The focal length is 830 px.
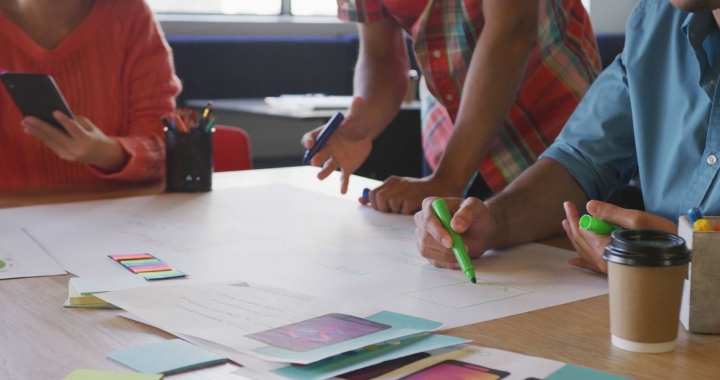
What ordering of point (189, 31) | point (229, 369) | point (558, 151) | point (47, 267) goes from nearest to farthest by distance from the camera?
point (229, 369)
point (47, 267)
point (558, 151)
point (189, 31)

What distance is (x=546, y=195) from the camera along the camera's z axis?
51.2 inches

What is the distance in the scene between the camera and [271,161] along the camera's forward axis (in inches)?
196

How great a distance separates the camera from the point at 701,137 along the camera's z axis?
3.76 feet

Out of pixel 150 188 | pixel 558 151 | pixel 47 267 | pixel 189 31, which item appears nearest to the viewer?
pixel 47 267

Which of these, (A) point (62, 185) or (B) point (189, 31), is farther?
(B) point (189, 31)

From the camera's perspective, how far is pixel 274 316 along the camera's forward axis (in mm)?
860

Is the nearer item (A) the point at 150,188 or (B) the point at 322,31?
(A) the point at 150,188

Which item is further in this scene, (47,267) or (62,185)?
(62,185)

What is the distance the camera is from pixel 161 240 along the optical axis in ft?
4.06

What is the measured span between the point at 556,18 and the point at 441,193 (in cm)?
50

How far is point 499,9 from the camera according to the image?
5.08 feet

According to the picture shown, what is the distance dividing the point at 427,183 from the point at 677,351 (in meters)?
0.77

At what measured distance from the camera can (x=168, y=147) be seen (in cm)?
165

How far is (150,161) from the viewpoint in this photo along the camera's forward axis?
5.72 feet

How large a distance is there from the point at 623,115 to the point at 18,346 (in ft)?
3.05

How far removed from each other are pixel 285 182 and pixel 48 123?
484 millimetres

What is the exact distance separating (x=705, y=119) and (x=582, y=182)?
0.24 metres

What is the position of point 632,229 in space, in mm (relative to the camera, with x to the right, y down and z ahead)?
(258, 38, 791)

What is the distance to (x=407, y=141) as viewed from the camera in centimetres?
378

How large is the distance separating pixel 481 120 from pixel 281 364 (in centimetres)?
92

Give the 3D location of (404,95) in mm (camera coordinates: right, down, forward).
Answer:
(104, -221, 1956)

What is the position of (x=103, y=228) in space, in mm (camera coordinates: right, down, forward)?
(-409, 61, 1327)
